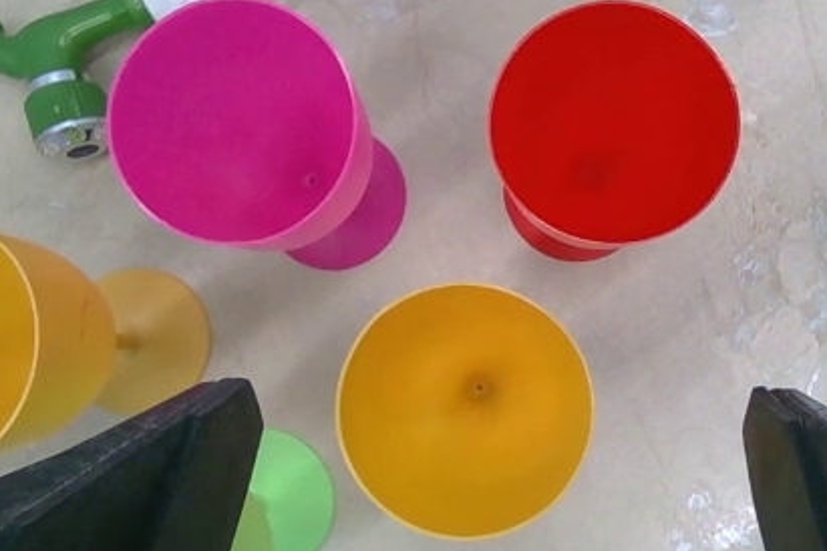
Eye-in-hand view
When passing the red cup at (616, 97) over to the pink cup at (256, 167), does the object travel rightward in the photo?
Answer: No
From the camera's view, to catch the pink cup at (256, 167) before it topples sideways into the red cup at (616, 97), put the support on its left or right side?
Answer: Right
